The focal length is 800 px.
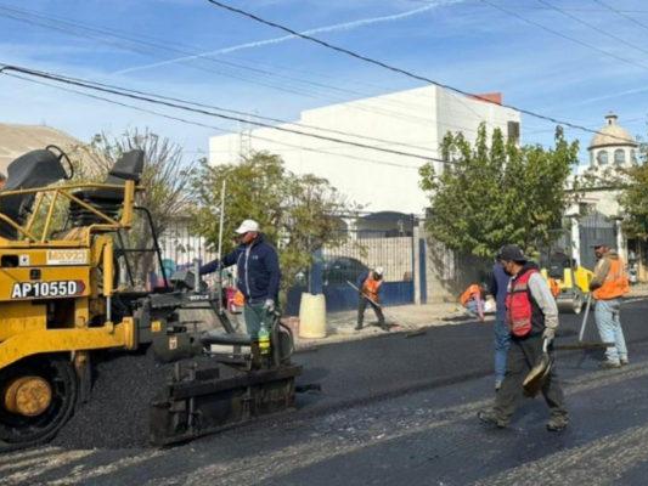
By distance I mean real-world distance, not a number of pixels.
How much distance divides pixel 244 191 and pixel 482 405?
7743 mm

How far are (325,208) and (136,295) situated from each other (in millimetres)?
8674

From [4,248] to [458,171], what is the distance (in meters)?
16.9

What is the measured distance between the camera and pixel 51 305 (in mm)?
6600

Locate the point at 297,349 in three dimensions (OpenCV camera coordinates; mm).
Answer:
(-423, 1701, 12879)

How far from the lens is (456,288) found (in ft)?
75.6

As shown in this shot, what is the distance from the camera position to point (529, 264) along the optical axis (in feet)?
23.0

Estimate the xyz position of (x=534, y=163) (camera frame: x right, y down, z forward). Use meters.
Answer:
(5.62, -2.13, 21.06)

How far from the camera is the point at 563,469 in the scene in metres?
5.21

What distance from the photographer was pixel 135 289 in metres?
7.49

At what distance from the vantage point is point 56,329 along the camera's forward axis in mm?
6501

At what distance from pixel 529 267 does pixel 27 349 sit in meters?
4.09

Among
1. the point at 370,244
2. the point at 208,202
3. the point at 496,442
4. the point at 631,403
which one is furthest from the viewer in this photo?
the point at 370,244

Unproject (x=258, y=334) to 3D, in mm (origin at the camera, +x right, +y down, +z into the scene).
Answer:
(-582, 819, 7210)

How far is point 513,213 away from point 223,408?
15.5 meters

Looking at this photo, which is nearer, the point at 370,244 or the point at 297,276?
the point at 297,276

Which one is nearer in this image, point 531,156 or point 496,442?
point 496,442

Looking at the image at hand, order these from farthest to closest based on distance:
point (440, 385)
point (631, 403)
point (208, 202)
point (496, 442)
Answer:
point (208, 202)
point (440, 385)
point (631, 403)
point (496, 442)

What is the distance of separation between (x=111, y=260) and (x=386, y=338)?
327 inches

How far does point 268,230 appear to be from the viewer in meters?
14.7

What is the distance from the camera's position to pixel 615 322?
946 centimetres

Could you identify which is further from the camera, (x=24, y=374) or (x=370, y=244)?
(x=370, y=244)

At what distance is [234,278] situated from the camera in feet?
50.3
